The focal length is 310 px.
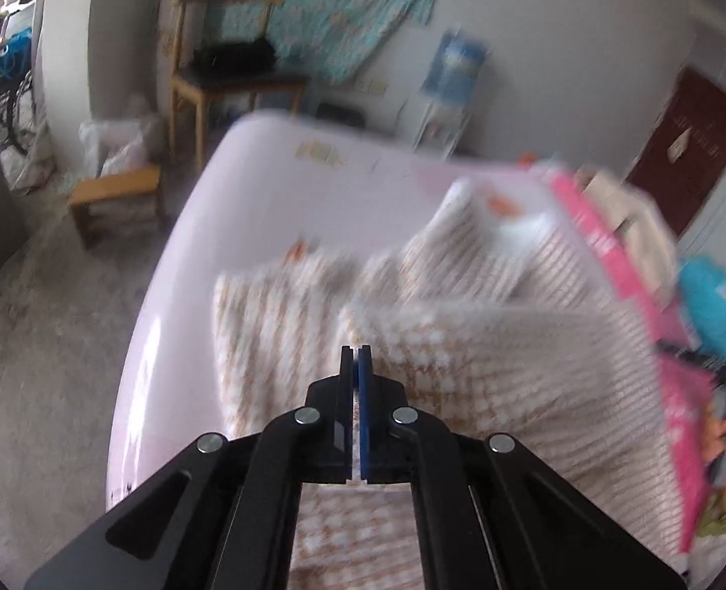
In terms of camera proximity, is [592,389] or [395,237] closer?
[592,389]

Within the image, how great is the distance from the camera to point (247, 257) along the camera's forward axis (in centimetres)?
23.9

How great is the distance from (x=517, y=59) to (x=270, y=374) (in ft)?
6.569

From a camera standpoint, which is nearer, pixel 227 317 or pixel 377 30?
pixel 227 317

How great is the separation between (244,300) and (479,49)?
157.2cm

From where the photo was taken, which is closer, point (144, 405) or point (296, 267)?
point (144, 405)

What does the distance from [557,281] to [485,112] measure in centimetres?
169.6

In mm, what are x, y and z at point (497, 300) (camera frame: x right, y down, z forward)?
(129, 6, 277)

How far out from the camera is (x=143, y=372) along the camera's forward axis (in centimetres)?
16.1

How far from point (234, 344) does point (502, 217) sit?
0.407 metres

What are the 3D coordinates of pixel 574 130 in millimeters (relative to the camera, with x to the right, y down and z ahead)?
(1541, -1156, 1615)

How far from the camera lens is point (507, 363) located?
199 millimetres

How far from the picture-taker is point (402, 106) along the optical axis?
1484 mm

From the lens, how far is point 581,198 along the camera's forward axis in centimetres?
50.5

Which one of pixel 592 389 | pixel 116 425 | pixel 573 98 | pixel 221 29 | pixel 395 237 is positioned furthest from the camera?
pixel 573 98

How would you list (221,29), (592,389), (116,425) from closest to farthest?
(116,425) < (592,389) < (221,29)

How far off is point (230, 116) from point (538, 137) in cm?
191.1

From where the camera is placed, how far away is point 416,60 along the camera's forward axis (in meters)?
1.266

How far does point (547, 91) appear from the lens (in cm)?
139.5

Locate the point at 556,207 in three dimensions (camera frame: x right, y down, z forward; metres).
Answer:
(0.348, -0.152, 0.461)

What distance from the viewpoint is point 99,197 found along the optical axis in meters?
0.584

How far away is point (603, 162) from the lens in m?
1.828

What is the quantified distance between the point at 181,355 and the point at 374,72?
1.648m
